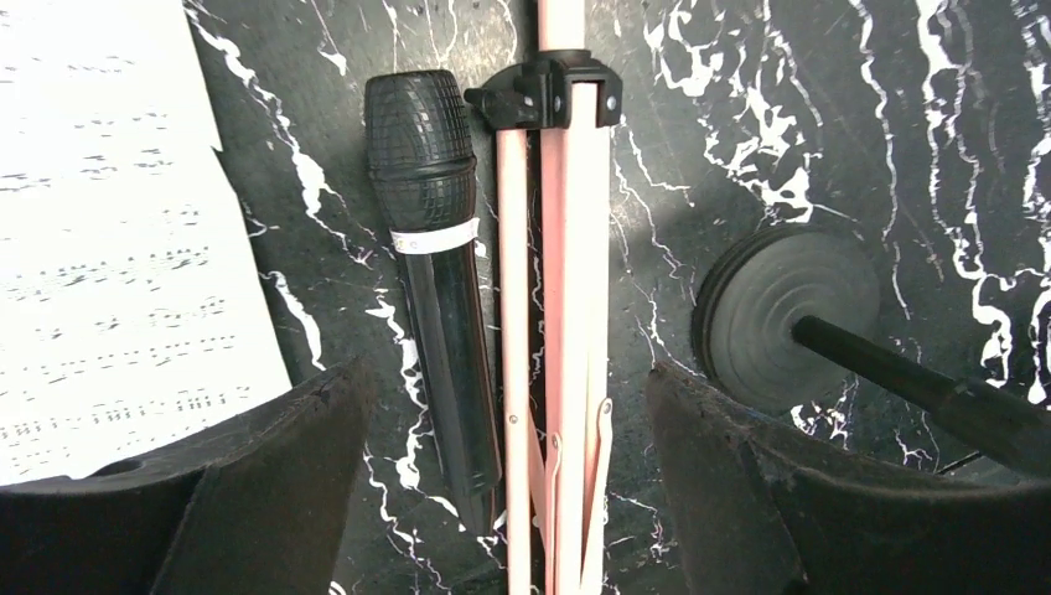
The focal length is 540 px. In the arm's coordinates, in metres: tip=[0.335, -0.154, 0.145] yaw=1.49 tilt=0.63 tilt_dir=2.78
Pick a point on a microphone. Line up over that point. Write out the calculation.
Microphone: pixel (418, 133)
Going straight down, the gripper lands at: (468, 287)
Error right in the image: about -0.019 m
Error up in the image: about 0.065 m
Image right, in the arm's axes = (cos(yaw), sin(yaw)) = (cos(1.49), sin(1.49)) = (0.081, 0.997)
Image up, in the arm's axes = (-sin(yaw), cos(yaw)) = (-0.997, 0.081)
Move = error right * image right + error up * image up = -0.019 * (0.081, 0.997) + 0.065 * (-0.997, 0.081) = (-0.066, -0.014) m
New position = tip + move = (0.335, -0.154) + (-0.066, -0.014) = (0.269, -0.168) m
Length of the move = sqrt((-0.066)^2 + (-0.014)^2) = 0.067 m
Lined up to begin with (within 0.02 m)? 0.067 >= 0.02, so no
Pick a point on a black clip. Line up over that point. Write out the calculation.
Black clip: pixel (519, 99)
Going straight down, the gripper lands at: (468, 287)
Error right in the image: about 0.020 m
Error up in the image: about 0.077 m
Image right, in the arm's axes = (cos(yaw), sin(yaw)) = (cos(1.49), sin(1.49)) = (0.081, 0.997)
Image up, in the arm's axes = (-sin(yaw), cos(yaw)) = (-0.997, 0.081)
Move = error right * image right + error up * image up = 0.020 * (0.081, 0.997) + 0.077 * (-0.997, 0.081) = (-0.075, 0.026) m
New position = tip + move = (0.335, -0.154) + (-0.075, 0.026) = (0.260, -0.128) m
Length of the move = sqrt((-0.075)^2 + 0.026^2) = 0.079 m
Lined up to begin with (within 0.02 m)? 0.079 >= 0.02, so no
